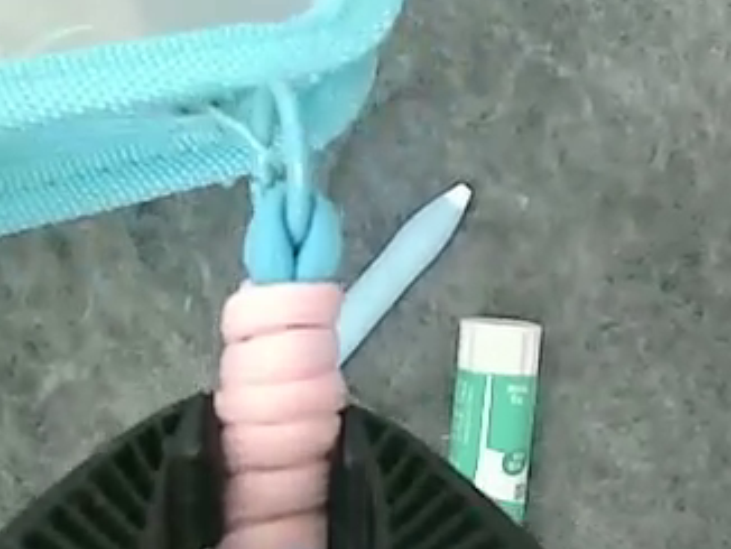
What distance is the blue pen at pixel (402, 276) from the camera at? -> 9.9 inches
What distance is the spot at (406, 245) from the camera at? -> 9.9 inches
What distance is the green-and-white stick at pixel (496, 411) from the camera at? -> 9.5 inches
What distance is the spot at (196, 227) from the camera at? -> 9.9 inches
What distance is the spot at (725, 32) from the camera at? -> 10.2 inches
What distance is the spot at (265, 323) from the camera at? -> 5.3 inches
